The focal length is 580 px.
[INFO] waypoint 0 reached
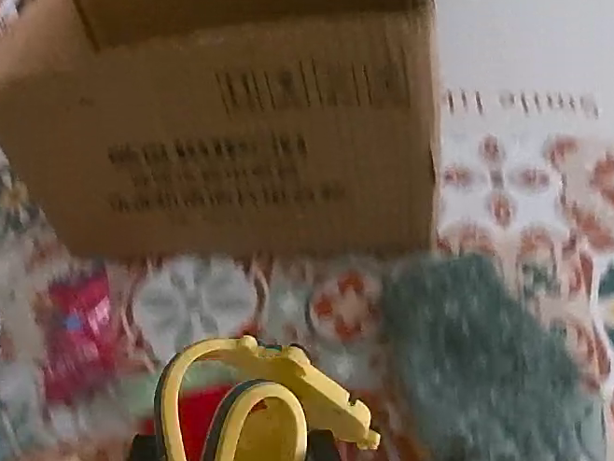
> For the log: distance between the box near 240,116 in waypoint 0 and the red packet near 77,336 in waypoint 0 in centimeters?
Approx. 15.4 centimeters
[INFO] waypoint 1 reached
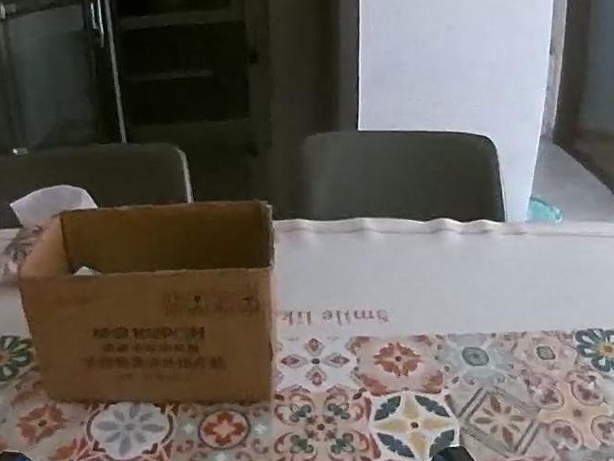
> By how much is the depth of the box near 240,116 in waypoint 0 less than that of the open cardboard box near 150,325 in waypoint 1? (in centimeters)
26.2 centimeters
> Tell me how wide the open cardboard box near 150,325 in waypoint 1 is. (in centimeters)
Approx. 23.3 centimeters
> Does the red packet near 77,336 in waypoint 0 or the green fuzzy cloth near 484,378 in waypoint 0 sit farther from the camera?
The red packet
